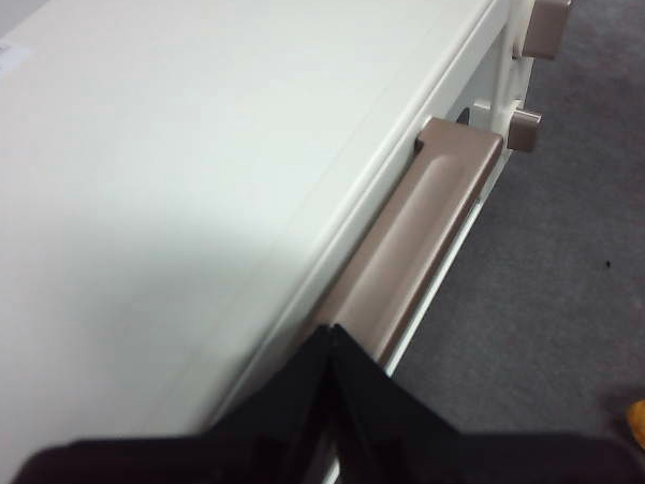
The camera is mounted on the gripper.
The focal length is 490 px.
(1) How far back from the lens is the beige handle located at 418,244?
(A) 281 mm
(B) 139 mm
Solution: B
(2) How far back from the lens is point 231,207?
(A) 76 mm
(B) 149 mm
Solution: B
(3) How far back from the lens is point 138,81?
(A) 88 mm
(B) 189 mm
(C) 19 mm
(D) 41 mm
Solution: B
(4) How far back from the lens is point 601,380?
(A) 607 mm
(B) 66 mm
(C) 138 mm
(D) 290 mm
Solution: D
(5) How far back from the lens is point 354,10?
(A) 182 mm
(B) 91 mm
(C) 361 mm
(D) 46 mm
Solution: A
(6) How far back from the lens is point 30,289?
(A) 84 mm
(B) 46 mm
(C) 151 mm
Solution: C
